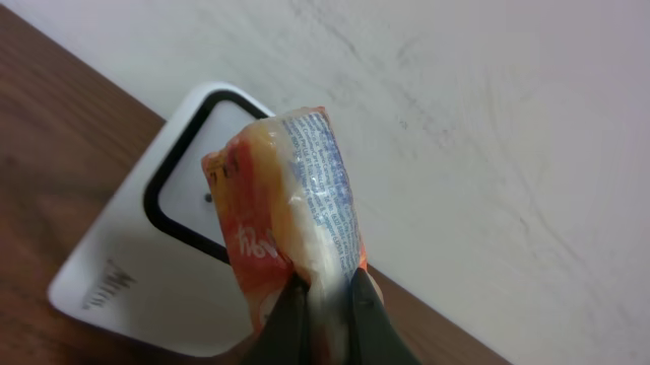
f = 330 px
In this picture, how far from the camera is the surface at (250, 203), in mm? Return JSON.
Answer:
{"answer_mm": 94}
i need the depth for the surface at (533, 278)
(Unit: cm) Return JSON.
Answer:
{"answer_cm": 34.3}
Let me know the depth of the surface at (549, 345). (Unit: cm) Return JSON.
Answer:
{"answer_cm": 42.1}
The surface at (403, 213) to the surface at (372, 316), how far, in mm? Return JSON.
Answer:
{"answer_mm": 239}
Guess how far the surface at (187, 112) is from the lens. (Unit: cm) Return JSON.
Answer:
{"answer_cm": 16.5}
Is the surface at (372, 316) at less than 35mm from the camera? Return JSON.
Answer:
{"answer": false}
